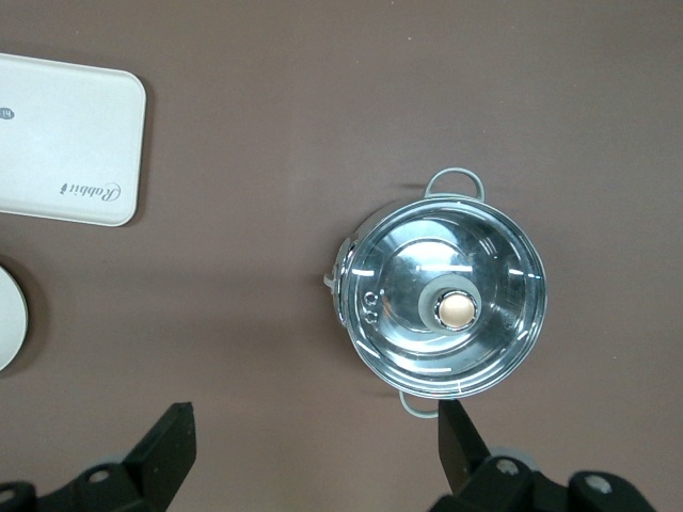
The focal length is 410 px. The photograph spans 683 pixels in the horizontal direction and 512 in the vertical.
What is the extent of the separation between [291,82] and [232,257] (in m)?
0.27

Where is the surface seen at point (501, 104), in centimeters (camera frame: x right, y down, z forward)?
(22.8, -22.3, 59.6)

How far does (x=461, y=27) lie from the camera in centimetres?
58.6

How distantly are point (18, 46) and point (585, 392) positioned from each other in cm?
98.4

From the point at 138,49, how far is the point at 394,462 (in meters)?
0.73

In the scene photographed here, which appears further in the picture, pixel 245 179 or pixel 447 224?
pixel 245 179

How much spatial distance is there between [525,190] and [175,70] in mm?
539

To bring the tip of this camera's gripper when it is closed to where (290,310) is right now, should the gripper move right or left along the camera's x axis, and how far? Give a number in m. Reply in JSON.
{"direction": "left", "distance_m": 0.070}

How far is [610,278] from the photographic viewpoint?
621mm

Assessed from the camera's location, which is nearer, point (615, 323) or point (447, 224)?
point (447, 224)

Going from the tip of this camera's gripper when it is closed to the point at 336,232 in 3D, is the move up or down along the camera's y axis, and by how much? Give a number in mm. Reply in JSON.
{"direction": "up", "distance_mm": 98}

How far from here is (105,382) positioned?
63.2cm

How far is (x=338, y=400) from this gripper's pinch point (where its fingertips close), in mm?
499

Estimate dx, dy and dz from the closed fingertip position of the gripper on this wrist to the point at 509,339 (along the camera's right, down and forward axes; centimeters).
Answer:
(21.8, 4.3, 35.3)

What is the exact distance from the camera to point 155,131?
1.960ft

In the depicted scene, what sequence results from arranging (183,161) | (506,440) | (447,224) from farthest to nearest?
(506,440)
(183,161)
(447,224)

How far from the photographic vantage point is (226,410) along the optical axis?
2.088ft

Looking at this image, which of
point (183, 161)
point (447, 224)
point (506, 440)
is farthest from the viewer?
point (506, 440)

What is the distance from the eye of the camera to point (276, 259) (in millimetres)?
616

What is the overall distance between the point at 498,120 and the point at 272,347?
47.5 centimetres

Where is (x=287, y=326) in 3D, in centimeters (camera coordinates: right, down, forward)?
(-8.6, 10.5, 62.6)

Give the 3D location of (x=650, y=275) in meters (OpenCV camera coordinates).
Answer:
(0.465, 0.027, 0.620)

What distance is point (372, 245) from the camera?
0.50 metres

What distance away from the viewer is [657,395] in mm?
638

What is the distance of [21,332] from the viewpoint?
600 millimetres

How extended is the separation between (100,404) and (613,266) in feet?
2.67
